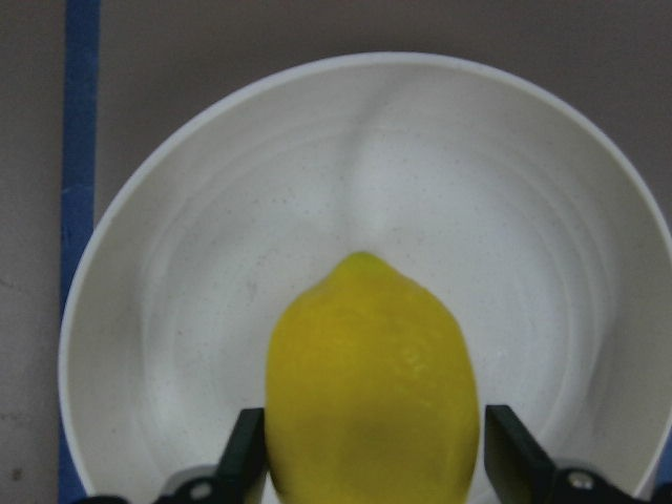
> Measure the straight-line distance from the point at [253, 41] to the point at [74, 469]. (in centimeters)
Roughly 16.2 cm.
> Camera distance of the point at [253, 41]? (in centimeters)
Roughly 15.4 cm.
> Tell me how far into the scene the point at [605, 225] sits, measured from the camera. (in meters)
Roughly 0.161 m.
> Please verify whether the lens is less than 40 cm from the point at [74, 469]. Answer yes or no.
Yes.
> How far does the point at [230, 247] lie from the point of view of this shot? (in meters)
Roughly 0.161 m.
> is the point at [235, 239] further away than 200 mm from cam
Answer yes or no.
No.
